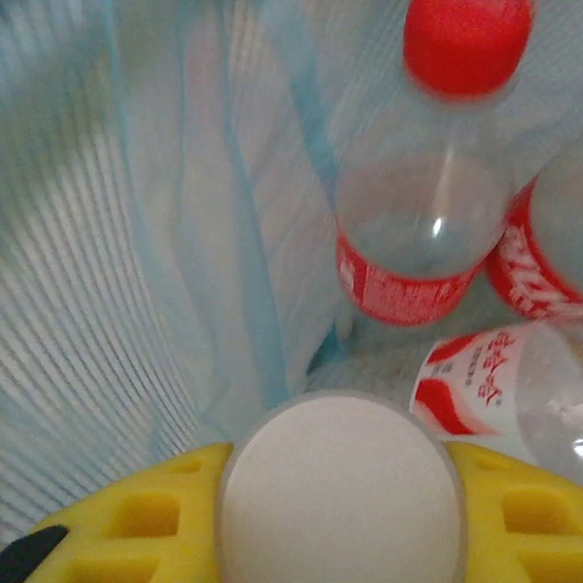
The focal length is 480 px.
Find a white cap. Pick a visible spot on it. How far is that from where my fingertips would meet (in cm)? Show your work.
Where the fingertips would meet: pixel (339, 473), depth ≈ 9.3 cm
White cap: pixel (341, 492), depth ≈ 7.3 cm
Forward = object depth - fingertip depth = 7.3 - 9.3 = -2.0 cm
Right of the fingertips ≈ 0.0 cm
Down from the fingertips ≈ -0.4 cm
Total distance = √(forward² + right² + down²) = √((-2.0)² + 0.0² + (-0.4)²) = 2.0 cm
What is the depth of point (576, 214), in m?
0.159
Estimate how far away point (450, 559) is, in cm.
6.9
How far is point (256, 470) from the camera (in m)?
0.075
